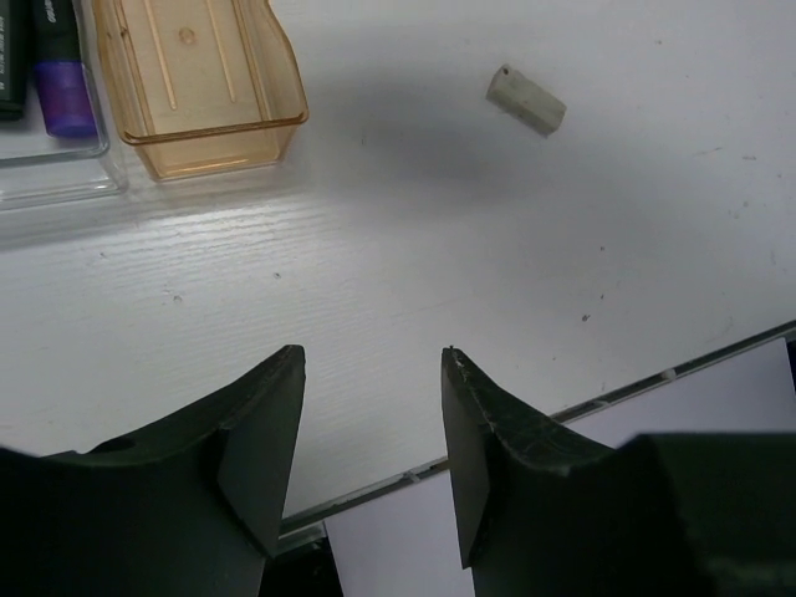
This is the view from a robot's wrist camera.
The pale beige eraser block, left of the hand or right of it?
A. left
B. right
Answer: B. right
The purple-ended highlighter, left of the hand or right of it?
A. right
B. left
Answer: B. left
What is the projected distance from the fingertips to the pale beige eraser block along the approach direction?
A. 326 millimeters
B. 230 millimeters
C. 162 millimeters
Answer: B. 230 millimeters
